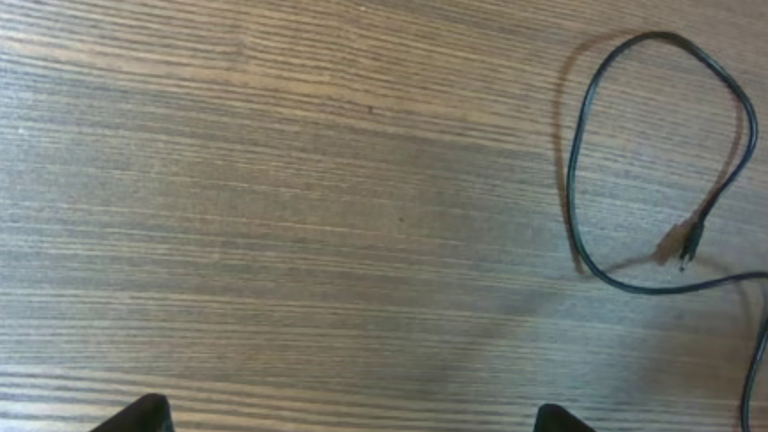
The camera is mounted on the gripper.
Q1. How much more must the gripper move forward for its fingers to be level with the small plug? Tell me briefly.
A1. About 20.0 centimeters, forward only.

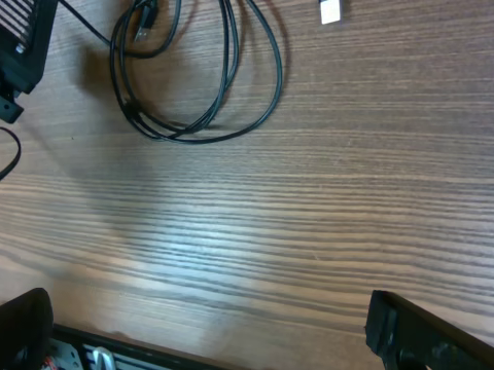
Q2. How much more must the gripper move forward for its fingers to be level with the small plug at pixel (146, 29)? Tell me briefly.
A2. About 22.0 centimeters, forward only.

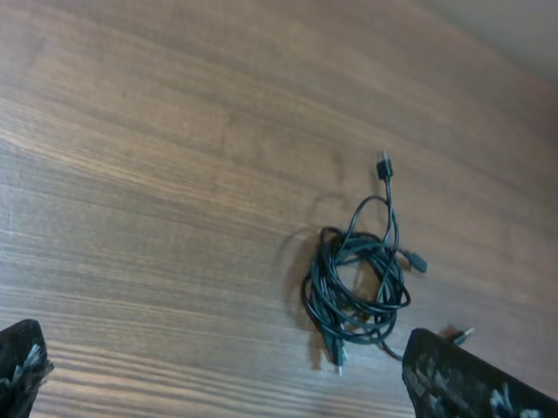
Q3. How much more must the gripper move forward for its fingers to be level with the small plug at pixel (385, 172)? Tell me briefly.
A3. About 27.5 centimeters, forward only.

